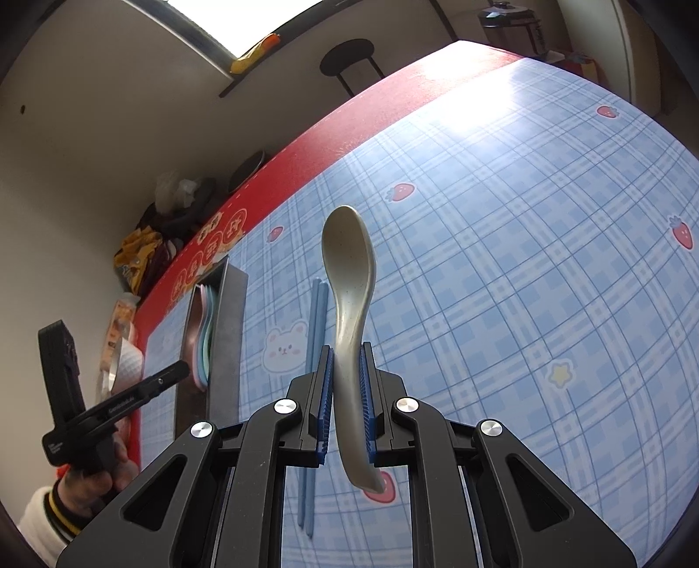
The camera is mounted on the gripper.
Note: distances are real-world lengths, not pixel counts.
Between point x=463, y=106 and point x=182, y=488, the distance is 0.387 meters.
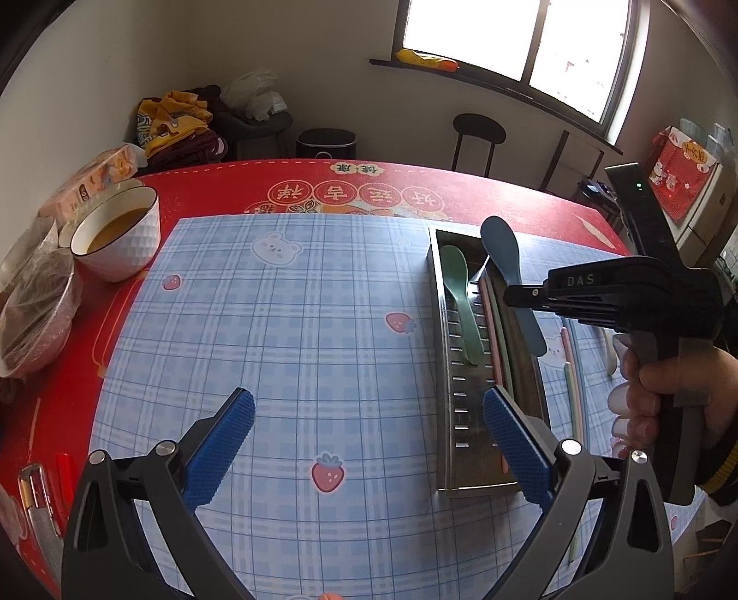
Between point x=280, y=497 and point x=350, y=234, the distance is 0.308 meters.
